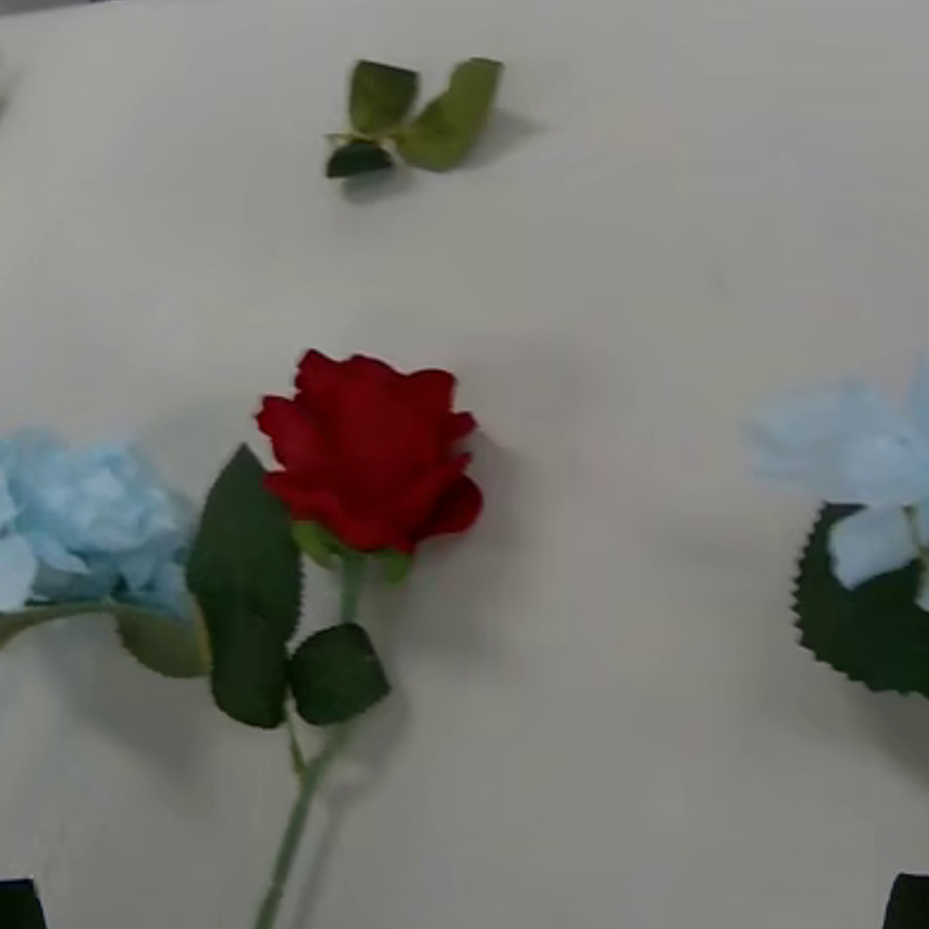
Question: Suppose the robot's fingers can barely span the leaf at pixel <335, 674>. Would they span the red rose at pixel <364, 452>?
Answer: No.

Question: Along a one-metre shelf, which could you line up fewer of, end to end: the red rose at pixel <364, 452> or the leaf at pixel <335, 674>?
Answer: The red rose.

